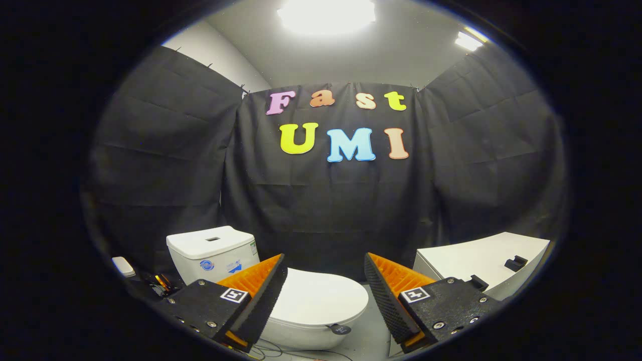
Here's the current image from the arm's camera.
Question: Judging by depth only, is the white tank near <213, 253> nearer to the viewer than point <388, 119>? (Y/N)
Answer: Y.

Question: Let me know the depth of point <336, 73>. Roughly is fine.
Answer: Roughly 6 ft.

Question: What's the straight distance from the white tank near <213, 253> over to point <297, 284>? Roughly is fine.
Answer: Roughly 1 ft.

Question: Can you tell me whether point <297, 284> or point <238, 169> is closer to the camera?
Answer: Point <297, 284>.

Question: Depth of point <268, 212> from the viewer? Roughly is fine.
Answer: Roughly 4 ft.

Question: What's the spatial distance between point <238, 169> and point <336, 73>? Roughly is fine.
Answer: Roughly 7 ft.

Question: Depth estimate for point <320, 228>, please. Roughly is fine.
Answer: Roughly 4 ft.

